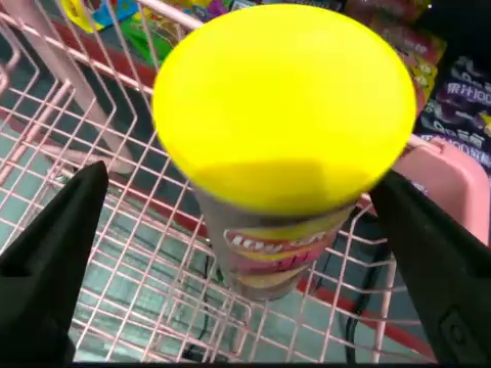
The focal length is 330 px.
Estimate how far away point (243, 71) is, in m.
0.092
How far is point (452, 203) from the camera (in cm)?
17.8
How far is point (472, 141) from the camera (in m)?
0.429
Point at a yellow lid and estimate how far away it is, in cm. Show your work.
Pixel: (284, 97)
Edges: (152, 109), (415, 109)
Apparent span = 415 - 152 = 263 px
True span ≈ 7.1 cm
Depth = focal length * true span / apparent span = 330 * 7.1 / 263 = 8.9 cm
